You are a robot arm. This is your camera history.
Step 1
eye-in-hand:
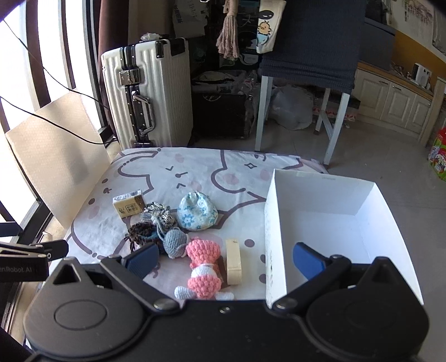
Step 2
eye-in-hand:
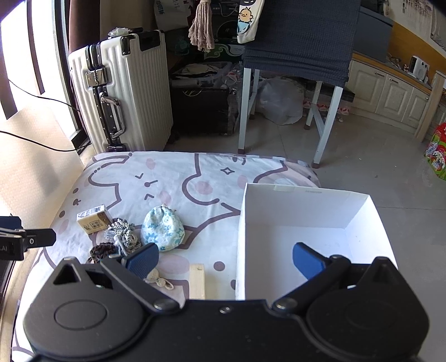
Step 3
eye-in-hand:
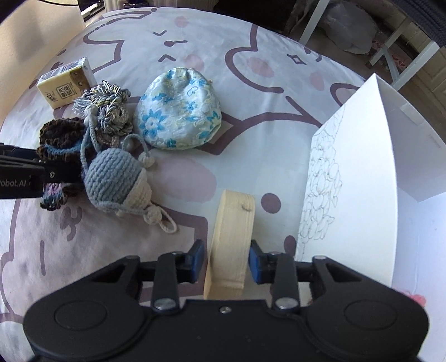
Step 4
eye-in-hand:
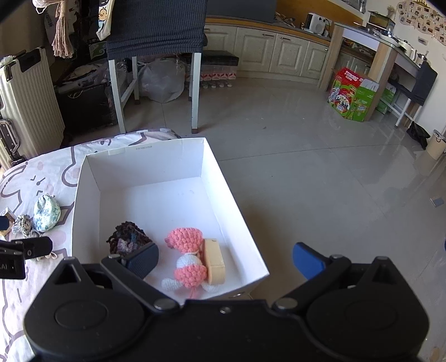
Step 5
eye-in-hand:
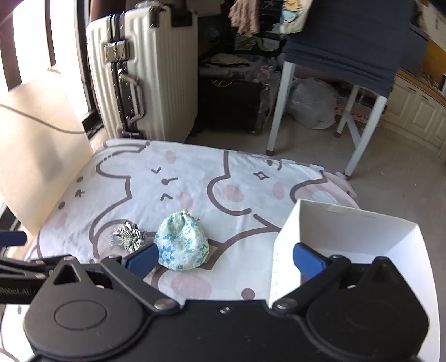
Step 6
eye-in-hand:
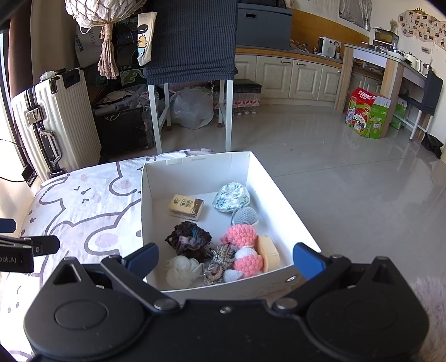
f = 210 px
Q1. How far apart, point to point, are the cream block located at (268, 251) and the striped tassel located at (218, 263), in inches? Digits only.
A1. 3.7

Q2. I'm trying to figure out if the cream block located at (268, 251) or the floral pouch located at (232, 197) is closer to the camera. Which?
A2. cream block

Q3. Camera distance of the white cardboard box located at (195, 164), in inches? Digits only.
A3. 19.4

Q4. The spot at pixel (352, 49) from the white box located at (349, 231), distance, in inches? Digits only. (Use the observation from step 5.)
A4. 20.5

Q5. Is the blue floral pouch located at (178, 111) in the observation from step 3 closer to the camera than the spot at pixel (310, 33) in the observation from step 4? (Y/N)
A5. Y

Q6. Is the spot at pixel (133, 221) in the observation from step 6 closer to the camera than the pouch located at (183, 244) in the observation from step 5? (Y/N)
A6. N

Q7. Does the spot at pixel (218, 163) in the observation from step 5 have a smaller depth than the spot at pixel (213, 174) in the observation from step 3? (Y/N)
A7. N

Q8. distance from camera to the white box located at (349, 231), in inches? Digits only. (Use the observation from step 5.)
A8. 11.8

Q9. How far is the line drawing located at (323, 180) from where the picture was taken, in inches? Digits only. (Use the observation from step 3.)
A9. 6.9

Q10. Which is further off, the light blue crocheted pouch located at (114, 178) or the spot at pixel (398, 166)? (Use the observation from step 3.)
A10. spot at pixel (398, 166)

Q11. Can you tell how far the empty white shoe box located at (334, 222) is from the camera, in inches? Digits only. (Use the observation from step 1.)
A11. 18.2

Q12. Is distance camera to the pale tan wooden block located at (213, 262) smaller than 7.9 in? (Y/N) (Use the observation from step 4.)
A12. N

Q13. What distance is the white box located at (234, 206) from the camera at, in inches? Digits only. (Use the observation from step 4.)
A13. 12.8

